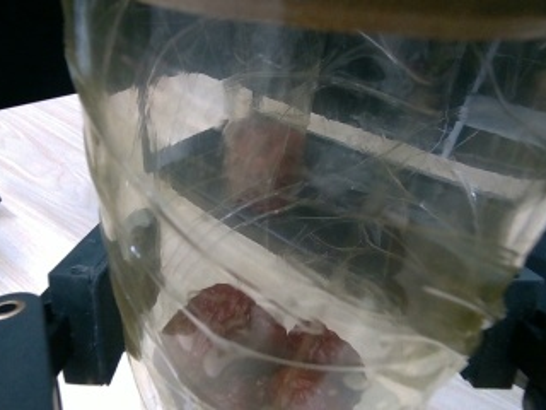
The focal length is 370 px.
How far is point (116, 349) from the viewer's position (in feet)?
0.246

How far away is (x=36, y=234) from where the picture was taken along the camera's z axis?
0.848ft

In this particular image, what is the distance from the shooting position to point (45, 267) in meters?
0.234

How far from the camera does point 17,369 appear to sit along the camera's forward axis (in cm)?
4.7

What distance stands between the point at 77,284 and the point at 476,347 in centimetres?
7.9

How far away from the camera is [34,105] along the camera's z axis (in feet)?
1.478

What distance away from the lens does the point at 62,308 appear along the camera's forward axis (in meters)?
0.066

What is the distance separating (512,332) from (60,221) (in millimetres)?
291

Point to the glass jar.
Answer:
[323, 212]

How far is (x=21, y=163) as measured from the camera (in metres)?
0.333

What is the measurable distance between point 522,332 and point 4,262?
0.278 metres

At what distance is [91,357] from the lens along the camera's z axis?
0.069m

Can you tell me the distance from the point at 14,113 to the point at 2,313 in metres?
0.466

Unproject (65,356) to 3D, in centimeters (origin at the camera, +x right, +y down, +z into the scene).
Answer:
(-3.9, 2.8, 6.6)

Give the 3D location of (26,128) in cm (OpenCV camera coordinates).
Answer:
(-27.6, -8.5, 39.0)

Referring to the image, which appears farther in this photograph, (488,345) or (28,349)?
(488,345)
